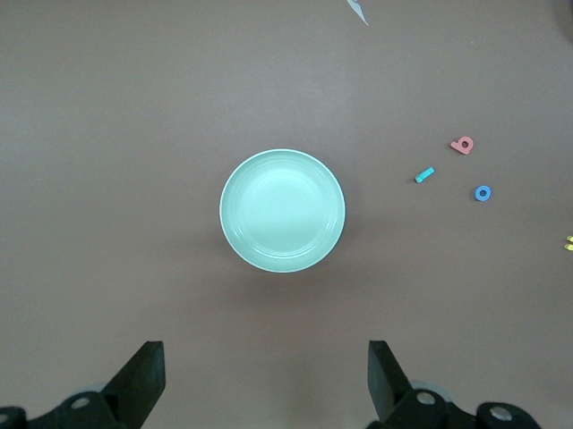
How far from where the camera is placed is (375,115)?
54.2 centimetres

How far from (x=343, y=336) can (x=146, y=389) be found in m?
0.52

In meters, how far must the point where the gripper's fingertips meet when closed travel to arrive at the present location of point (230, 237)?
0.40

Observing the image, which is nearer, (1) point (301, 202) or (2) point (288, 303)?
(1) point (301, 202)

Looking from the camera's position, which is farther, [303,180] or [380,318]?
[380,318]

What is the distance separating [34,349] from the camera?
62.0 cm

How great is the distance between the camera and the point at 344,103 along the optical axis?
21.21 inches

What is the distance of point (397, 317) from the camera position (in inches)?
23.61

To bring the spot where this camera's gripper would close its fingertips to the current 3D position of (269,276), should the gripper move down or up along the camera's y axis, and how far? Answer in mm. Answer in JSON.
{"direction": "down", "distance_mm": 37}

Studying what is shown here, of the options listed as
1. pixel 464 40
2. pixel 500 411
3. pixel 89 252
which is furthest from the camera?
pixel 89 252

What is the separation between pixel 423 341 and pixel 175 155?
0.53 meters

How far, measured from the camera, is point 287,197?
561mm

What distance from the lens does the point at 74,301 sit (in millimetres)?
603

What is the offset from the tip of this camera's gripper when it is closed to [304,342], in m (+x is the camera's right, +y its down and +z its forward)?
(0.038, 0.157, 0.446)

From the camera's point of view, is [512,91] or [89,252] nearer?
[512,91]

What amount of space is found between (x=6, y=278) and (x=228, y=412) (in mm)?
458

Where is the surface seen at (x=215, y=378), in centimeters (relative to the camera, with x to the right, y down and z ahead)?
(-13.4, 29.0, 62.5)

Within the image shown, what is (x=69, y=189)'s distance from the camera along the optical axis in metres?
0.57

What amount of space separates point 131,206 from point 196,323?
23.0 centimetres

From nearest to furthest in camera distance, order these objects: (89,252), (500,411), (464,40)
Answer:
(500,411) → (464,40) → (89,252)

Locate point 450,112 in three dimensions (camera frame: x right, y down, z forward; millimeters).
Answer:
(253, -167, 539)

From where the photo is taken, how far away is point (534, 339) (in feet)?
1.98

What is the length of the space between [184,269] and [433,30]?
1.792 feet

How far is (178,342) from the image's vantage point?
0.61 metres

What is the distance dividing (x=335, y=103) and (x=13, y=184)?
54.1cm

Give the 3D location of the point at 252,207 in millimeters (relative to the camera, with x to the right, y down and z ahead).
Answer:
(-59, -17, 563)

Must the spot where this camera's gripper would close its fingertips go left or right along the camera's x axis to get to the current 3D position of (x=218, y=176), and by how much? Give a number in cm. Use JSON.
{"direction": "left", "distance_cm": 10.3}
